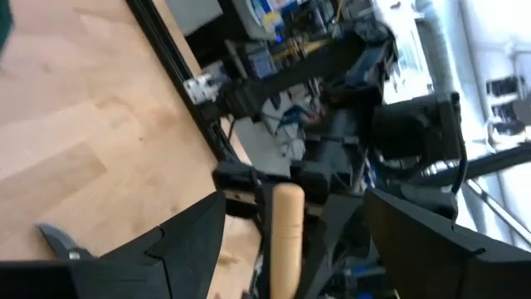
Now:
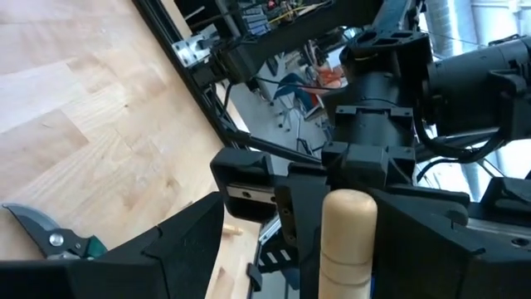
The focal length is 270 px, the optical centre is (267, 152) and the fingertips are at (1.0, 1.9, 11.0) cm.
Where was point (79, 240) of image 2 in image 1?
[91, 257]
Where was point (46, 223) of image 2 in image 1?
[67, 241]
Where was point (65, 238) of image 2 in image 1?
[81, 256]
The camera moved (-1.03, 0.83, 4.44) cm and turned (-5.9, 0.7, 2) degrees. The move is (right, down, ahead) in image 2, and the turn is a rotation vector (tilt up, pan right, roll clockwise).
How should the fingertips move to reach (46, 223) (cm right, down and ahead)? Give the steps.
Same point in image 1: (67, 241)
Lens distortion: small
Corrected for the turn = (67, 241) rotated by (5.9, -0.7, -2) degrees = (71, 218)
Disparity in x = 71 - 46 = 25 px
Pixels from centre = 71 - 267 = -196 px
Depth = (focal length × move right - pixels from centre × move ahead) / disparity = (270 × (-1.03) - (-196) × 4.44) / 25 = (-278.1 - (-870.24)) / 25 = 592.14 / 25 = 23.7 cm
Right of the camera ≈ -19.7 cm
Down from the camera ≈ 6.3 cm
From the fingertips = (right, down, depth) - fingertips = (-19.7, 6.3, 23.7) - (1.0, 1.9, 11.0) = (-20.7, 4.4, 12.7) cm
Would the fingertips close on that exact spot? no
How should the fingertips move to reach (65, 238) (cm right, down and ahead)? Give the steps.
Same point in image 1: (81, 256)
Lens distortion: small
Corrected for the turn = (81, 256) rotated by (5.9, -0.7, -2) degrees = (86, 232)
Disparity in x = 86 - 65 = 21 px
Pixels from centre = 86 - 267 = -181 px
Depth = (focal length × move right - pixels from centre × move ahead) / disparity = (270 × (-1.03) - (-181) × 4.44) / 21 = (-278.1 - (-803.64)) / 21 = 525.54 / 21 = 25.0 cm
Right of the camera ≈ -19.0 cm
Down from the camera ≈ 8.1 cm
From the fingertips = (right, down, depth) - fingertips = (-19.0, 8.1, 25.0) - (1.0, 1.9, 11.0) = (-20.0, 6.2, 14.0) cm
Would the fingertips close on that exact spot? no
